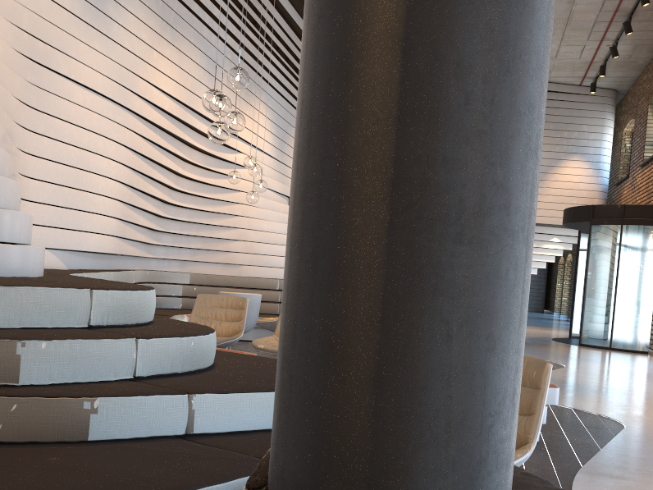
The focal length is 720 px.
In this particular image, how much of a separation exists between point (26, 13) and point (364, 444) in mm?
5474

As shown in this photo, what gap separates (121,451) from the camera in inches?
96.8

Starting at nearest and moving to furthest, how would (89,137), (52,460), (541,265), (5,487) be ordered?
(5,487) < (52,460) < (89,137) < (541,265)

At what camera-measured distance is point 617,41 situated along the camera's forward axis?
50.0 feet

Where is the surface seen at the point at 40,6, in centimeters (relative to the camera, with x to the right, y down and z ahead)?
(-223, -186, 567)

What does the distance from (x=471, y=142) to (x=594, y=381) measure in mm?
8590

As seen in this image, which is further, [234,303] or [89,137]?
[234,303]

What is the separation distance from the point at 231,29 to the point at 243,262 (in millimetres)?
3262

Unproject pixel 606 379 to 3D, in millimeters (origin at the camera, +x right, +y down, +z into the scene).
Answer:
(3462, 1674, 9087)

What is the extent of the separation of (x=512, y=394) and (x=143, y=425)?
1.91 meters

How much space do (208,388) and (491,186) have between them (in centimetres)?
210

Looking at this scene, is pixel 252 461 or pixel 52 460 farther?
pixel 252 461

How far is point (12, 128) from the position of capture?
16.9 feet

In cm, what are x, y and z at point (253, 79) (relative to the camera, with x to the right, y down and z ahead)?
(-108, -241, 1074)

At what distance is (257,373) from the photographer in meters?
3.36

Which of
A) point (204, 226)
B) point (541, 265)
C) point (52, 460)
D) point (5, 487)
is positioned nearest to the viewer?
point (5, 487)

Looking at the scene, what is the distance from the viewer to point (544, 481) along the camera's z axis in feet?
4.19

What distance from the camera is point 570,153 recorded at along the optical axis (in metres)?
18.7

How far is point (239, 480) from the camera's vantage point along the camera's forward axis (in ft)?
7.50

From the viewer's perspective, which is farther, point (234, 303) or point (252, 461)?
point (234, 303)

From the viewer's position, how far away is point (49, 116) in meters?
5.83

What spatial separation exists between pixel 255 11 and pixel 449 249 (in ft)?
35.1

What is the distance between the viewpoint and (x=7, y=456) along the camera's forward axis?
2.26 m
